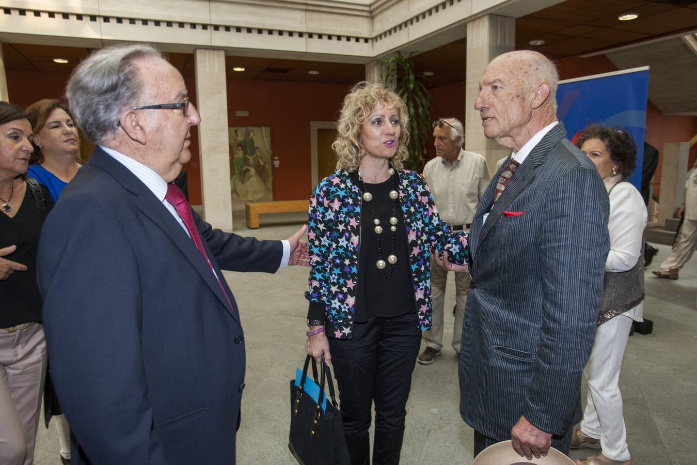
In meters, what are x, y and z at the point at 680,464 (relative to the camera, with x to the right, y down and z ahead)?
(1.65, 1.15, 2.30)

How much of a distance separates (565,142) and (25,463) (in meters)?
2.35

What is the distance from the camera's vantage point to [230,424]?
1302 mm

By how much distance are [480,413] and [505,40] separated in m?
6.70

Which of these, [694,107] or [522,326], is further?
[694,107]

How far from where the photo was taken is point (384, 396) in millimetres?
2029

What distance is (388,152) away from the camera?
1.97 meters

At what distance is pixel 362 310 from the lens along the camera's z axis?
1910 mm

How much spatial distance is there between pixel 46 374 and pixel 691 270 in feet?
23.7

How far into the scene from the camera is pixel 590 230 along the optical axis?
118 centimetres

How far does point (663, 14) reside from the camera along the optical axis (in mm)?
7488

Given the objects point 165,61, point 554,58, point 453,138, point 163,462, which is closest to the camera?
point 163,462

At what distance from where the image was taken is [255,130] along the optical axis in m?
13.5

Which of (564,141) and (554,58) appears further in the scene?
(554,58)

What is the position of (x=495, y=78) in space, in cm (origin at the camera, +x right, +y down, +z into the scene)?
(45, -47, 141)

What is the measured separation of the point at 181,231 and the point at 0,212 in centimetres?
135

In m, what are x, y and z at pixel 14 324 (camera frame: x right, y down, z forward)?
(-1.36, 0.37, 1.89)

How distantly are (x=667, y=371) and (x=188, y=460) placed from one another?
3.46 meters

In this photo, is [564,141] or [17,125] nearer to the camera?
[564,141]

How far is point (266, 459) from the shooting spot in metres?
2.41

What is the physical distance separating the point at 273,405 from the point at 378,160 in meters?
1.78

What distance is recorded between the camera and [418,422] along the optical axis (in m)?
2.73

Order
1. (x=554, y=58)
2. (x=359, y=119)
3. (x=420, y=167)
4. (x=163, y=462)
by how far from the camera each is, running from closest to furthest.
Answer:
(x=163, y=462), (x=359, y=119), (x=420, y=167), (x=554, y=58)
